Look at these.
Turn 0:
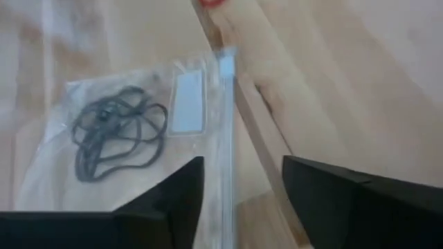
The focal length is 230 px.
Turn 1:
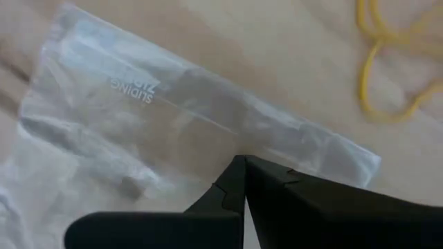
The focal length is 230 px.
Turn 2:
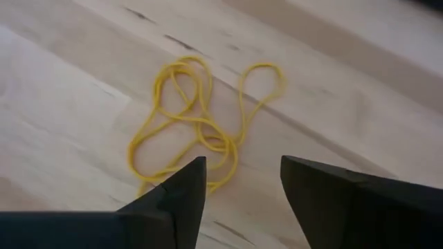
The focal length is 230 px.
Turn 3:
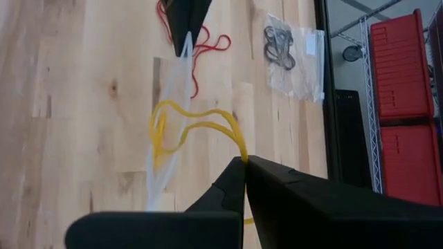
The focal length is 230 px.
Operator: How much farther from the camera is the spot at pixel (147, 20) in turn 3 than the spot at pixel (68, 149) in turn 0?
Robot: 13.7 centimeters.
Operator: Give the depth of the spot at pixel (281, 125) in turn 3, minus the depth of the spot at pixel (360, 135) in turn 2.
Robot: 26.6 centimeters.
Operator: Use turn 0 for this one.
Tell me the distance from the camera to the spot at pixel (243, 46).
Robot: Roughly 15.6 centimeters.
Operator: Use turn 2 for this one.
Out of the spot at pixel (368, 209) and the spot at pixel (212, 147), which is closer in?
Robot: The spot at pixel (368, 209).
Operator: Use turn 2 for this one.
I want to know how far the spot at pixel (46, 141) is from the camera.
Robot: Roughly 15.4 centimeters.
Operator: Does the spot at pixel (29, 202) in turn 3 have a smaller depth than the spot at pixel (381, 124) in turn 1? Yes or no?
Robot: No.
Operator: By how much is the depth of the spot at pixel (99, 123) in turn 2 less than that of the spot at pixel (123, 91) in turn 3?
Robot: 14.6 centimeters.
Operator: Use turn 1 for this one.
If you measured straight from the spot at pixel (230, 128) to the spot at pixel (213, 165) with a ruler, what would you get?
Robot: Roughly 1.8 centimeters.
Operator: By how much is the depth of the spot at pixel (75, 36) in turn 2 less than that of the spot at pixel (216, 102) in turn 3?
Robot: 19.8 centimeters.
